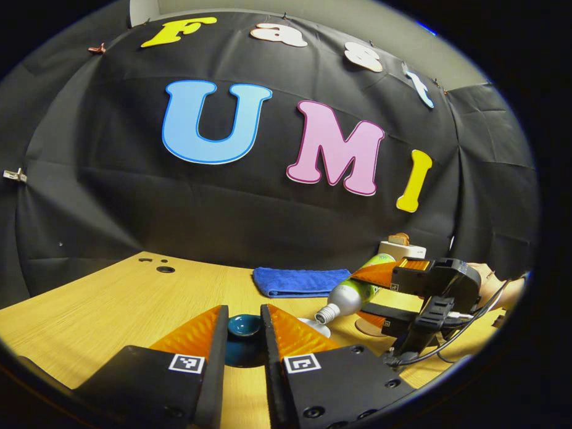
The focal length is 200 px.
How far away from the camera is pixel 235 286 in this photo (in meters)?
0.504

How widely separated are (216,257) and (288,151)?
1.578 ft

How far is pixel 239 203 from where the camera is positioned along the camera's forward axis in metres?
0.624

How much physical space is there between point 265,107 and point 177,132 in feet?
1.000

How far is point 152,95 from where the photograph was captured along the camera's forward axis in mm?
435

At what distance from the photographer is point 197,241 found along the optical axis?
2.041 feet

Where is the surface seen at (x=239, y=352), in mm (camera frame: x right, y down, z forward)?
(-23, 97, 92)

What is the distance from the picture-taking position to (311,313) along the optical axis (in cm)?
40.6

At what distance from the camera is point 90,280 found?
0.807 ft

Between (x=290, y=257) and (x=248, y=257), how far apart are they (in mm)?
154

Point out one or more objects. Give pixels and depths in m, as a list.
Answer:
- table (108, 311): 0.190 m
- teacup lid (245, 326): 0.115 m

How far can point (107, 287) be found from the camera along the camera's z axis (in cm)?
25.7

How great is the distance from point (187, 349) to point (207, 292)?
39.9 centimetres

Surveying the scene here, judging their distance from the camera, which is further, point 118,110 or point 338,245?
point 338,245

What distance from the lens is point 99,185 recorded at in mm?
432

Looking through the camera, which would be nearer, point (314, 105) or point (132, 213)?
point (132, 213)

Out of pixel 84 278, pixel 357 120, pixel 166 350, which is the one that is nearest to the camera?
pixel 166 350

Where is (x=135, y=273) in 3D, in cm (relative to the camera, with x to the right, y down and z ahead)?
(-38.3, 17.8, 39.0)
